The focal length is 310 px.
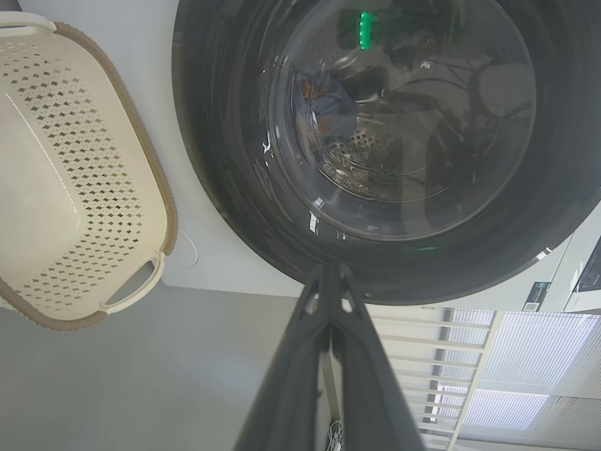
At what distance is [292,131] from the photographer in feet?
1.208

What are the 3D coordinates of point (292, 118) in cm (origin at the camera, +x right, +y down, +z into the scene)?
(-1.0, -12.7, 36.1)

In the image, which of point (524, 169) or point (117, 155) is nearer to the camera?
point (524, 169)

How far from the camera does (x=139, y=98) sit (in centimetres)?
37.6

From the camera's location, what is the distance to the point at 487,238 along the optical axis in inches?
13.01

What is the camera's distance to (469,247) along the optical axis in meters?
0.342

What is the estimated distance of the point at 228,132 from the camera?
328 mm

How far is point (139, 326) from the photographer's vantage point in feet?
1.809

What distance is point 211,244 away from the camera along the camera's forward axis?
0.498 metres

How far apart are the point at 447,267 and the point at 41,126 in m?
0.519

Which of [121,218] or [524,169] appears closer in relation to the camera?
[524,169]

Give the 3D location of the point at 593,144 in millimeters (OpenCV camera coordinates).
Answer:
(268, -74, 241)

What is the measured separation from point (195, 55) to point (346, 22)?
0.489 feet

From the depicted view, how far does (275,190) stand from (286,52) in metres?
0.148

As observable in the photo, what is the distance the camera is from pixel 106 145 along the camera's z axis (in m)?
0.402

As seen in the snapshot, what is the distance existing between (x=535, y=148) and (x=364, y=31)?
0.696 feet

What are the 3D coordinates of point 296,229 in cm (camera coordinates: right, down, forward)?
(-0.4, 0.5, 38.2)

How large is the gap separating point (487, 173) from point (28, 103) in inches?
20.84

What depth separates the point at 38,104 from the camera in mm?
373

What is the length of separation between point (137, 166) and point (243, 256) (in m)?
0.192
